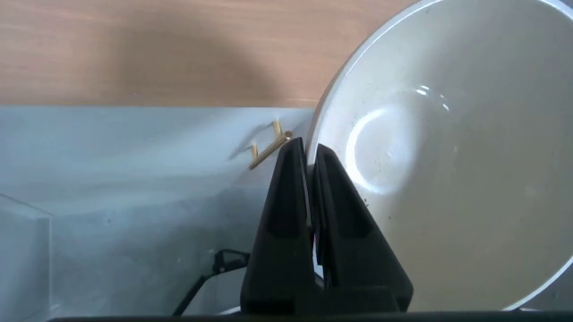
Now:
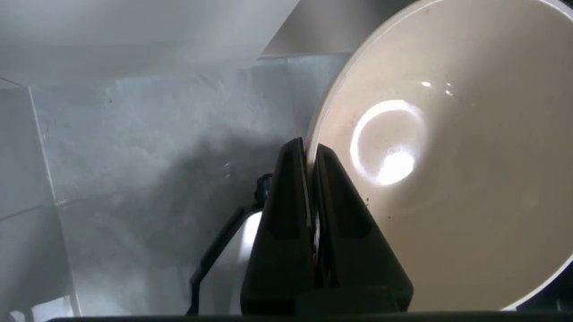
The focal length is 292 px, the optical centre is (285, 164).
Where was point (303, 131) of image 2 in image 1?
hidden
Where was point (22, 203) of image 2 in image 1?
[32, 306]
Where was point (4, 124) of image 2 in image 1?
[35, 244]
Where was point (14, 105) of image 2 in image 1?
[41, 229]
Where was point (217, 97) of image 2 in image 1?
[189, 216]
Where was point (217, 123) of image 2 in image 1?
[188, 235]
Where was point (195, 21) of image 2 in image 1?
[184, 186]
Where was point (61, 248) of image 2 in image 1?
out of view
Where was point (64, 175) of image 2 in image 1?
[62, 282]
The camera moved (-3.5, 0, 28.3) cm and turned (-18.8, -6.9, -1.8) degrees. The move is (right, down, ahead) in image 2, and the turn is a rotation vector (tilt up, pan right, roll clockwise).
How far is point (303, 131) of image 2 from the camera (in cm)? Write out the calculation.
Match in image 1: hidden, so can't triangulate
Estimated depth ≈ 76.2 cm
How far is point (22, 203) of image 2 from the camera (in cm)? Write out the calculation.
Match in image 1: (32, 306)
Lens distortion: small
With the camera's turn undone = (32, 306) rotated by (18.8, 6.9, 1.8) degrees = (104, 188)
Disparity in x = 104 - 22 = 82 px
Pixels from centre = 104 - 285 = -181 px
Depth = (focal length × move right - pixels from centre × move ahead) / disparity = (292 × (-3.5) - (-181) × 28.3) / 82 = (-1022 - (-5122.3)) / 82 = 4100.3 / 82 = 50.0 cm
